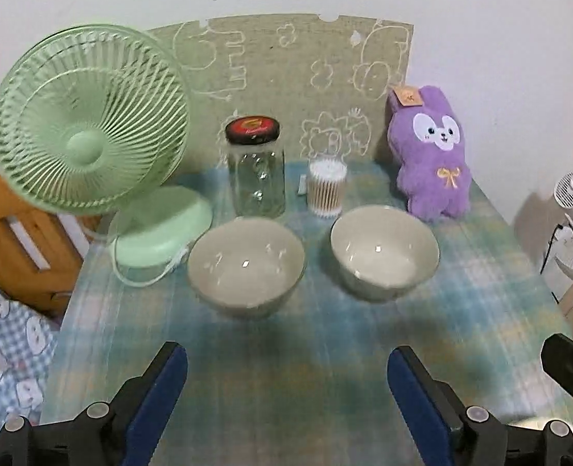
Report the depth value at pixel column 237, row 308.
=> Approx. 0.283 m
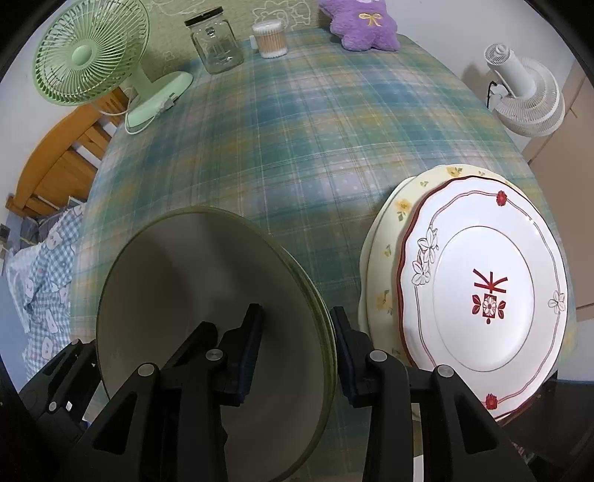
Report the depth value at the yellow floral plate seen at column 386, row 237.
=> Approx. 0.137 m
